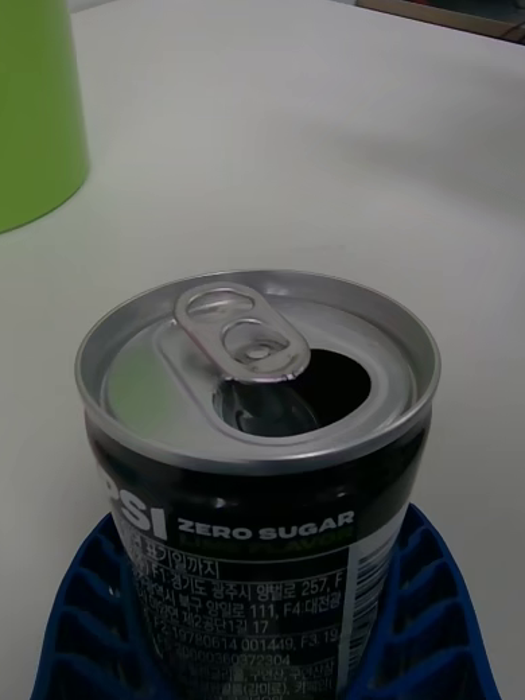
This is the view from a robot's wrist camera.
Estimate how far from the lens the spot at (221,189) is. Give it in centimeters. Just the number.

31

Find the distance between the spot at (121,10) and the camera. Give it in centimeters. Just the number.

52

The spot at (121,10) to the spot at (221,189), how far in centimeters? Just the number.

35

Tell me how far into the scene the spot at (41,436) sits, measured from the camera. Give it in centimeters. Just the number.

19

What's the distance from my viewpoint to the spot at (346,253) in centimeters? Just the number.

27

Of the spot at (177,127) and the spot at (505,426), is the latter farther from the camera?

no

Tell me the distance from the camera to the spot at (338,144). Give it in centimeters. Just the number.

36

